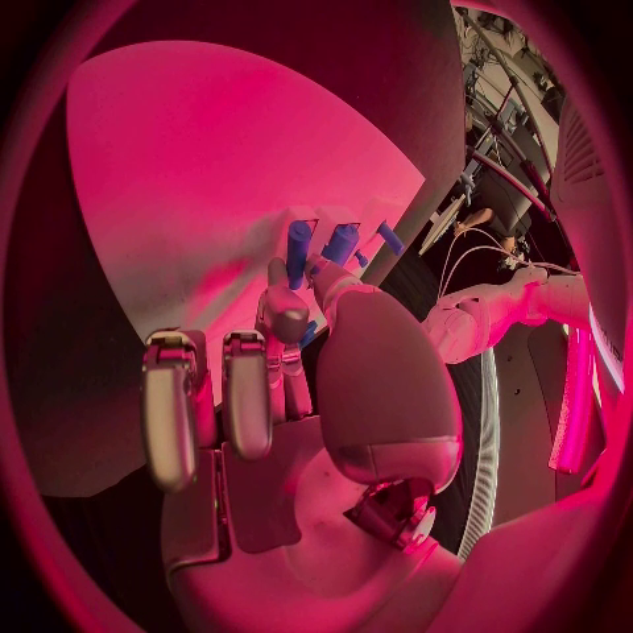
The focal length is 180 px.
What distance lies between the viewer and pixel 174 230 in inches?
2.67

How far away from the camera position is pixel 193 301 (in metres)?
0.11

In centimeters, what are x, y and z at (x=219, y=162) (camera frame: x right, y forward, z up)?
(-4.2, 6.3, 5.6)

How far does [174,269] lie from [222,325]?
0.236 feet

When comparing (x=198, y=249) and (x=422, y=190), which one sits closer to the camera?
(x=198, y=249)

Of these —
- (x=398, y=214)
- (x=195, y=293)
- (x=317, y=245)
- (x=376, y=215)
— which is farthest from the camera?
(x=398, y=214)

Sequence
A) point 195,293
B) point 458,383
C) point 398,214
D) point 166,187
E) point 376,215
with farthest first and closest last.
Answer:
point 458,383
point 398,214
point 376,215
point 195,293
point 166,187

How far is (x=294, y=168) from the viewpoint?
9.3 cm

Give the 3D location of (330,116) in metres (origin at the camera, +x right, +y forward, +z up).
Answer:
(0.011, 0.080, 0.095)

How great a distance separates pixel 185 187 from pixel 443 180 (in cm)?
52.6

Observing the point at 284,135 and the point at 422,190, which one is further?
the point at 422,190

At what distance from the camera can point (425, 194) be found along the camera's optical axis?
0.30m

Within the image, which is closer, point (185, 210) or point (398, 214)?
point (185, 210)

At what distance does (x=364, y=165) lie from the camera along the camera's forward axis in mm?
129

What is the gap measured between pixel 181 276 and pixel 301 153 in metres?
0.09

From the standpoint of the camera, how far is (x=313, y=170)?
103 millimetres

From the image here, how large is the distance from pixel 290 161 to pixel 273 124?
23 millimetres

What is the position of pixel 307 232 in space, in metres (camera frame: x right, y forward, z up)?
(-0.002, 0.107, 0.042)

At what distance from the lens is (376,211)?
0.20 metres

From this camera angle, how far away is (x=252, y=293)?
0.15m

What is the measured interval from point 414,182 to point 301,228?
23.8 cm

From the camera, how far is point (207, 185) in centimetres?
6.7

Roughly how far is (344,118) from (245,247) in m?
0.10
